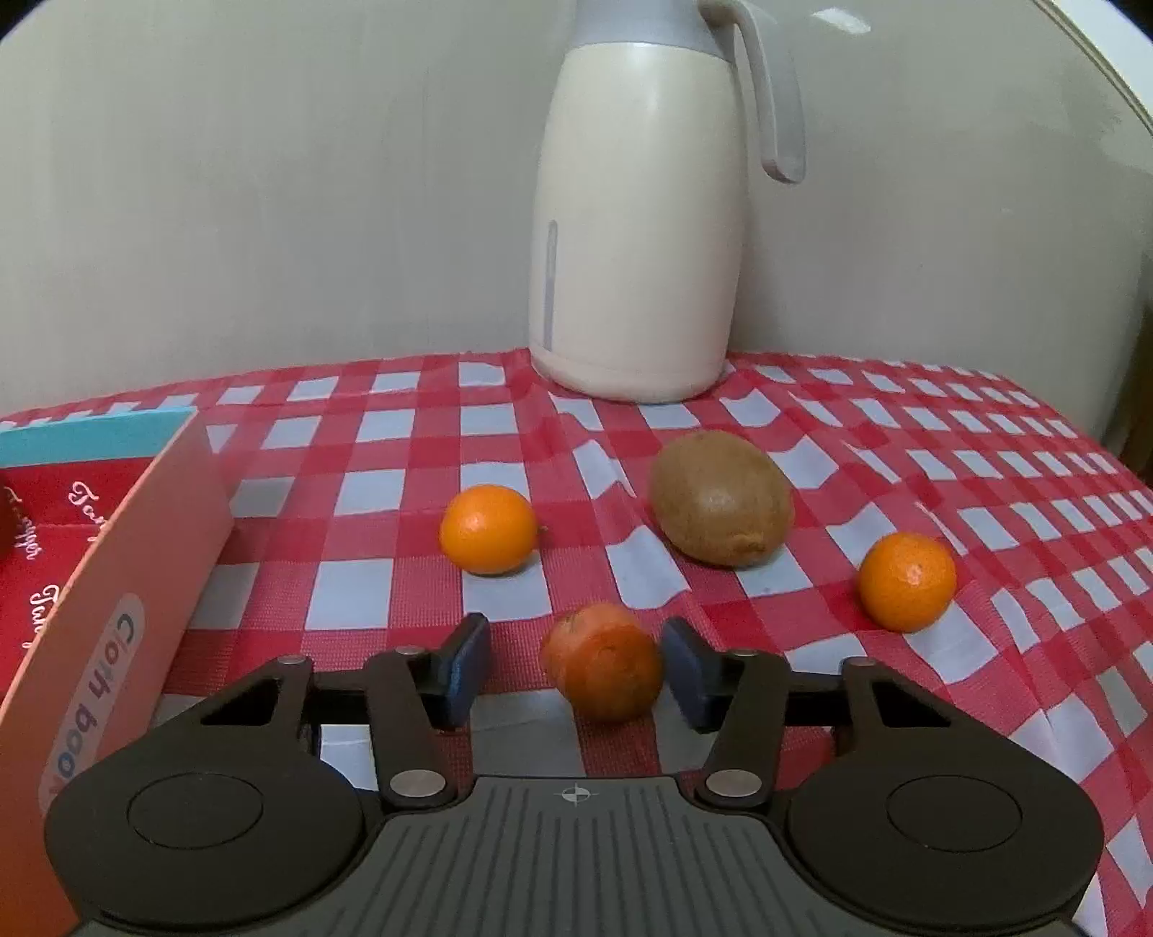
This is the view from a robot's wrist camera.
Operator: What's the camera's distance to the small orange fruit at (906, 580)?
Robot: The small orange fruit at (906, 580) has a depth from the camera of 16 cm.
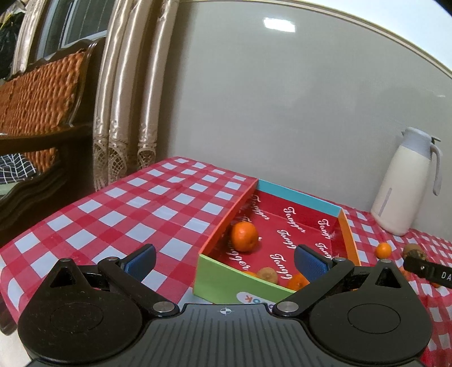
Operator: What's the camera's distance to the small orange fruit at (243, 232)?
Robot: The small orange fruit at (243, 232) has a depth from the camera of 25 cm.
